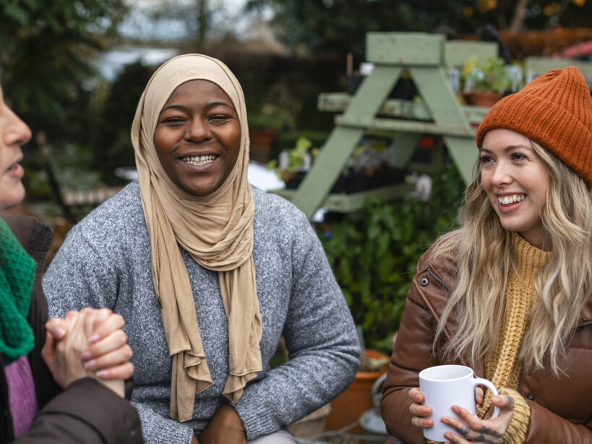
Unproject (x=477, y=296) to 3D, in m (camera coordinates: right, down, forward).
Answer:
(0.56, 0.23, 2.14)

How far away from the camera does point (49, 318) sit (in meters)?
1.87

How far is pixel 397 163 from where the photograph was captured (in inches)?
187

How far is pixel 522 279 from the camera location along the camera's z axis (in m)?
2.17

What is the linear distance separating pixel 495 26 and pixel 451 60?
1230cm

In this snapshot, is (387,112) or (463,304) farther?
(387,112)

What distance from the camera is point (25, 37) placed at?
252 inches

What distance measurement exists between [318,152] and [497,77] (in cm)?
117

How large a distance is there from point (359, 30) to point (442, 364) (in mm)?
10188

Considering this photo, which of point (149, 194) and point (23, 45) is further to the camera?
point (23, 45)

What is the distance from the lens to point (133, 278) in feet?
7.10

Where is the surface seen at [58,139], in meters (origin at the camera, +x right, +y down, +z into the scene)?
(-2.83, -0.98, 8.05)

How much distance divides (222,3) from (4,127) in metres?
15.9

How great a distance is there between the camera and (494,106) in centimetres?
212

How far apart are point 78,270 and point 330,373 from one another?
2.99ft

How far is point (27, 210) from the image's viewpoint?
276 inches

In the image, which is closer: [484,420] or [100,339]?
[100,339]

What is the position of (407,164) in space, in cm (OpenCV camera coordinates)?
(78, -40, 484)

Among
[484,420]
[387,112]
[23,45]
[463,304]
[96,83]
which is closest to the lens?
[484,420]

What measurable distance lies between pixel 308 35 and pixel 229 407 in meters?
10.7

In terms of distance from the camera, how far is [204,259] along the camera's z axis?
2.21 m

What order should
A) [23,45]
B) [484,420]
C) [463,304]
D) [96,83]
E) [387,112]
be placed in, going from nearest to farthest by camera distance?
1. [484,420]
2. [463,304]
3. [387,112]
4. [23,45]
5. [96,83]

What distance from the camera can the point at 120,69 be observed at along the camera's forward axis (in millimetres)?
11782
